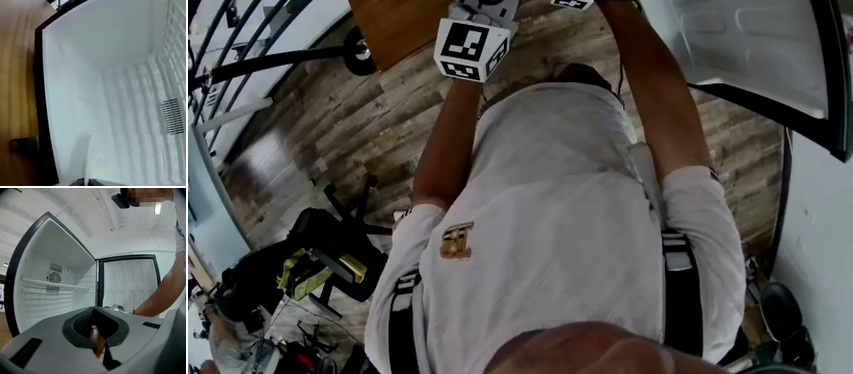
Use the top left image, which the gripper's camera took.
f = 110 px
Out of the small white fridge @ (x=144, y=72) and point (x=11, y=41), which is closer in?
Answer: Point (x=11, y=41)
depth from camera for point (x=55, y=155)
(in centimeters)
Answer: 12.4 centimeters
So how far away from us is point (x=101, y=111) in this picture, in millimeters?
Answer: 310 millimeters
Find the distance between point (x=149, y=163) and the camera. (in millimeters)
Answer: 249 millimeters
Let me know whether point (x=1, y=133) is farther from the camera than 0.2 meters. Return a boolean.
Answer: False
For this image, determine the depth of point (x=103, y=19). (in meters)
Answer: 0.198 meters
